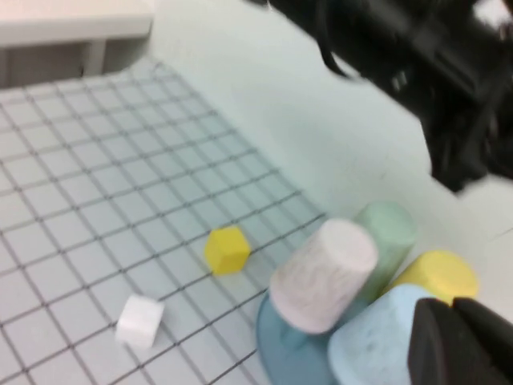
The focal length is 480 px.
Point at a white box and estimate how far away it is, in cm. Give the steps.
Position in the image: (141, 316)
Endpoints: (131, 345), (147, 298)
Size in the image = √((147 − 131)² + (345 − 298)²) = 50 px
Real size ≈ 4.1 cm
Distance = focal length × real size / size in the image = 480 × 4.1 / 50 = 39.4 cm
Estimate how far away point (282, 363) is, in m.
0.455
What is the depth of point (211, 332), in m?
0.457
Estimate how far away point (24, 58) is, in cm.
68.2
